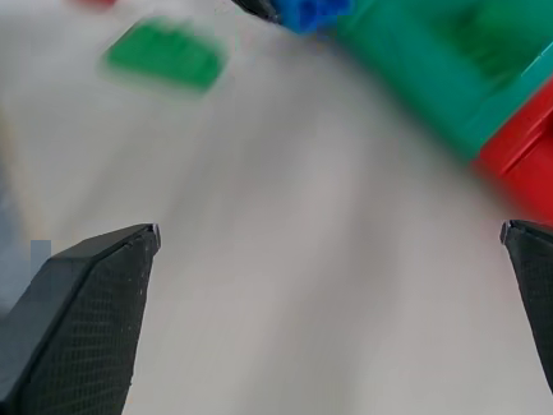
Operator: What's the depth to the point at (x=151, y=7)? (in centimeters) Roughly is fine.
Robot: 33 cm
Operator: What's the depth to the point at (x=70, y=354)? (in centimeters) Roughly is fine.
Robot: 7 cm
Operator: What's the depth to the point at (x=17, y=245)? (in centimeters) Roughly is fine.
Robot: 21 cm
